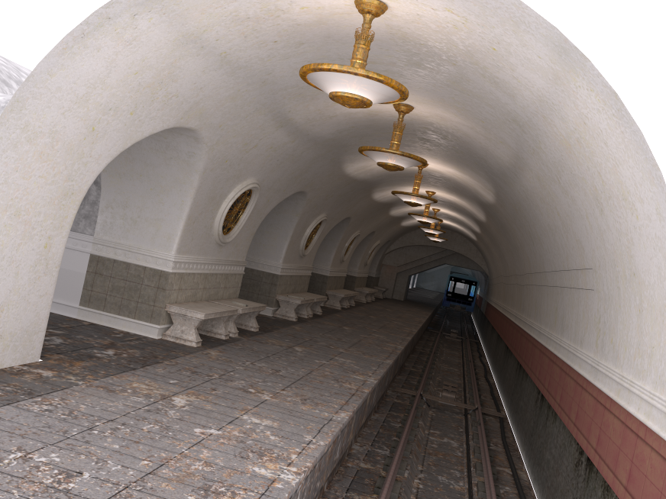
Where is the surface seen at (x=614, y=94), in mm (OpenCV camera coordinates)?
(1920, -1060, 4614)

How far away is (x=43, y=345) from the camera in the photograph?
25.5 ft

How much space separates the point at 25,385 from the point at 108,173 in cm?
440

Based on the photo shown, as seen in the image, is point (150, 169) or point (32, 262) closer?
point (32, 262)

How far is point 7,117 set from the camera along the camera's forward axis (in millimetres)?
5491

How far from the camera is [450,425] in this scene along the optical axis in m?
13.5

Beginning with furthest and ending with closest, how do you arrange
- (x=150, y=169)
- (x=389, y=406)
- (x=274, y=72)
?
1. (x=389, y=406)
2. (x=150, y=169)
3. (x=274, y=72)

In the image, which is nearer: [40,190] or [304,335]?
[40,190]

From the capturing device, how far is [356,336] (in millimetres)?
15288

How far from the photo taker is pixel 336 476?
28.1 ft

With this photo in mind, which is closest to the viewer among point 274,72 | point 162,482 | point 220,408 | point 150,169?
point 162,482

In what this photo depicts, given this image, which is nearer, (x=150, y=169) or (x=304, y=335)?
(x=150, y=169)

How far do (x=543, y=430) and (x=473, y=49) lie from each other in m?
6.32

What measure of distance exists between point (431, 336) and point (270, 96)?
76.3ft

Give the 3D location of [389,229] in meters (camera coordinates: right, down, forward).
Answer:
(2.38, -0.84, 28.29)

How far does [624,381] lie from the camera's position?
19.5 feet

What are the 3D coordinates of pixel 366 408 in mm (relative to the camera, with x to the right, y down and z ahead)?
(471, 2206, 9381)

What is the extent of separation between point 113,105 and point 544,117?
4.18 metres

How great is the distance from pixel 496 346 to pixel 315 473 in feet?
59.2

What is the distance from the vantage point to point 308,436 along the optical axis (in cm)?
639

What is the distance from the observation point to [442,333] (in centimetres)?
3234

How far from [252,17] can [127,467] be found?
13.5 ft

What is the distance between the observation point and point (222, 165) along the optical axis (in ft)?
32.0
